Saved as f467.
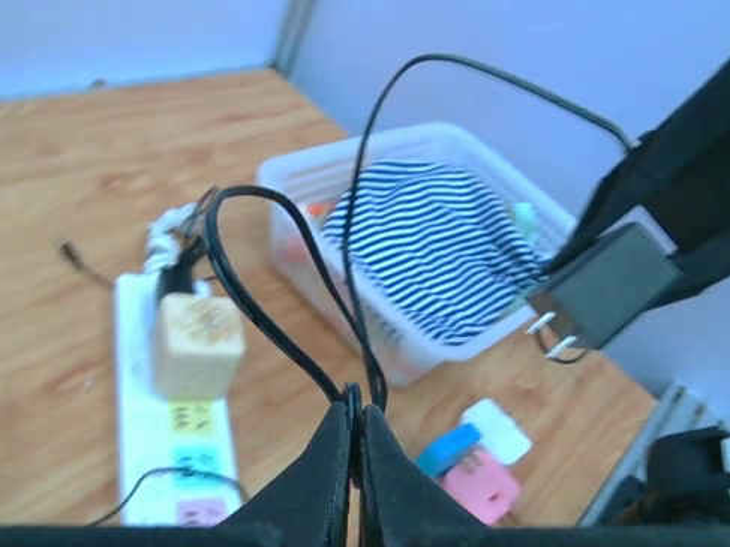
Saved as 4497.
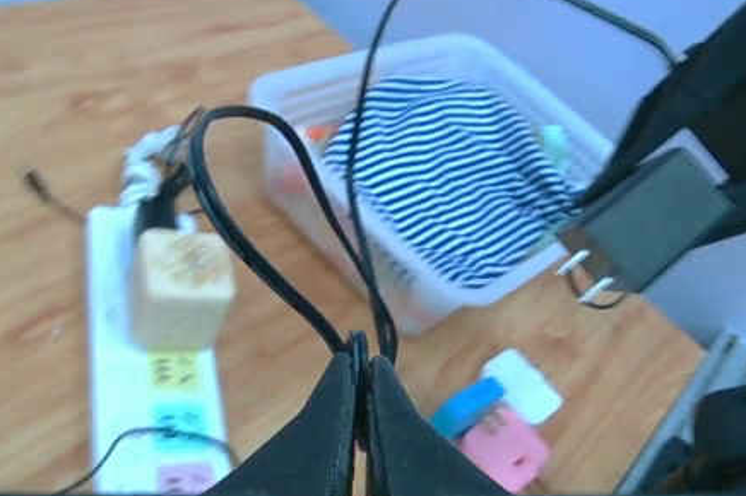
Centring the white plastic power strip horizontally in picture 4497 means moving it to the right.
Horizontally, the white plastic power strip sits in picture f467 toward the left.
